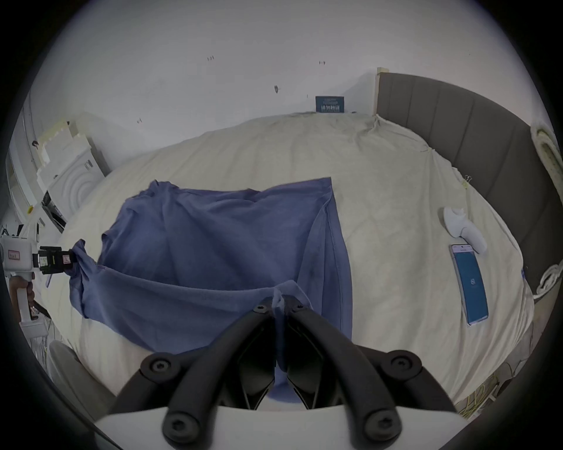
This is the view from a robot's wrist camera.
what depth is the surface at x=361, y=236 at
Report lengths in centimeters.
approximately 24.6 cm
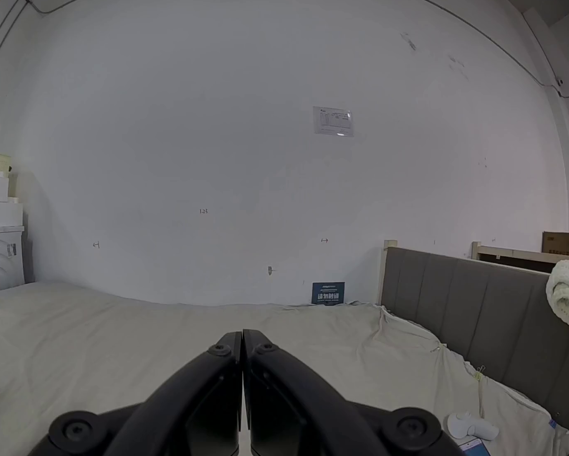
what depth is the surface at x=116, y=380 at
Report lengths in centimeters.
approximately 39.0 cm
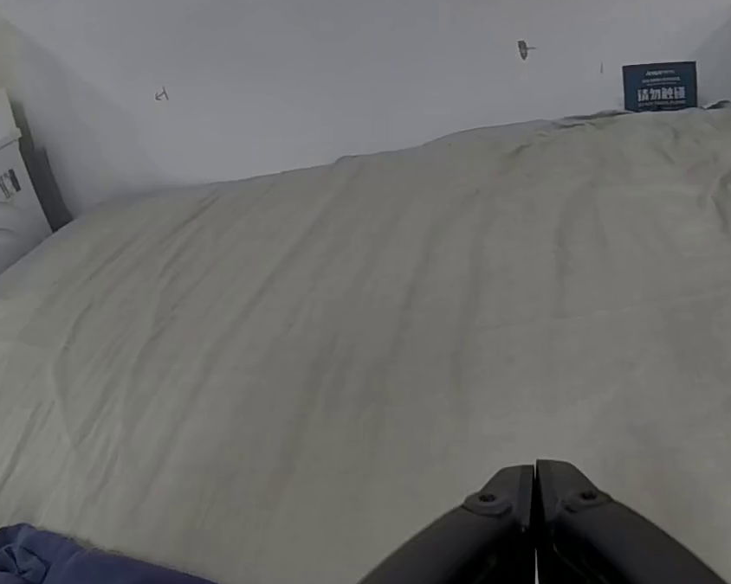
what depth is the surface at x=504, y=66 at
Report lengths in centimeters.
approximately 99.4 cm
